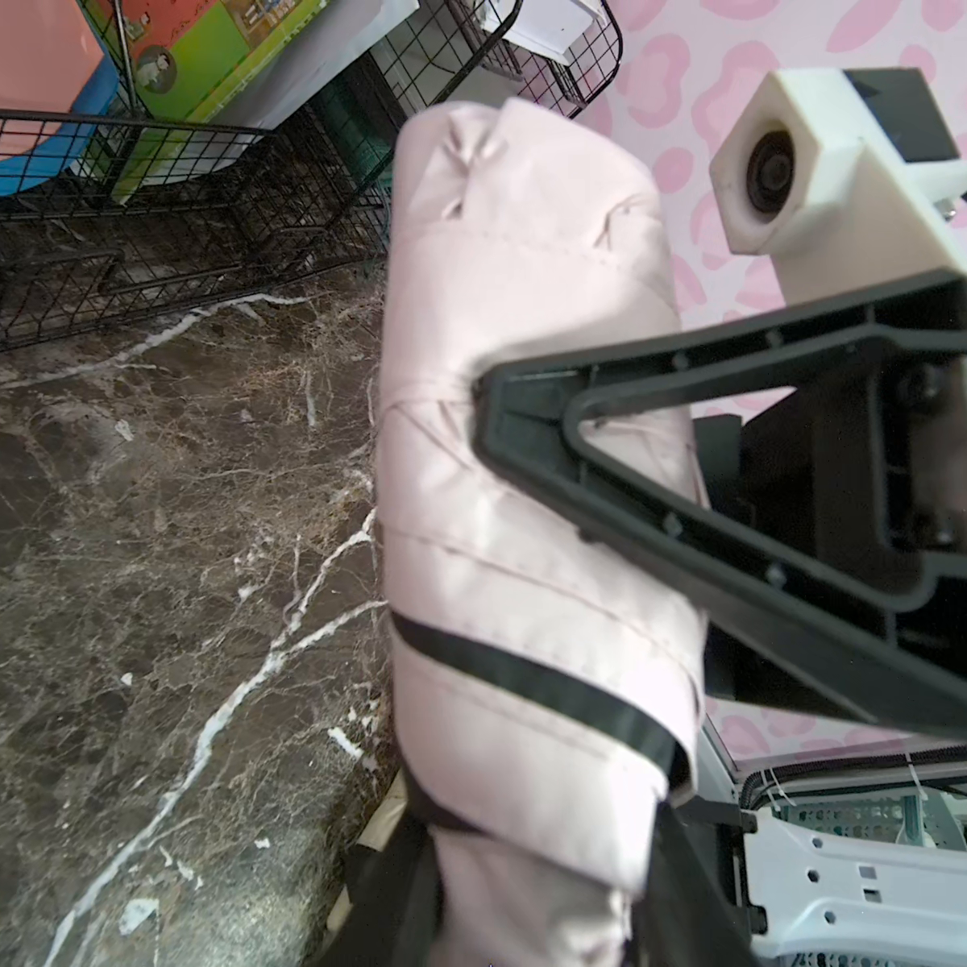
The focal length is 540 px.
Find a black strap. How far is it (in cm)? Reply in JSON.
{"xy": [537, 687], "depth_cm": 7.3}
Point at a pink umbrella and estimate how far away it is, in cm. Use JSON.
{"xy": [521, 536], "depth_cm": 7.8}
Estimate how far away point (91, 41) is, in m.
0.241
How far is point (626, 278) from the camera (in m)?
0.098
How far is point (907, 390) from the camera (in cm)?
8.6
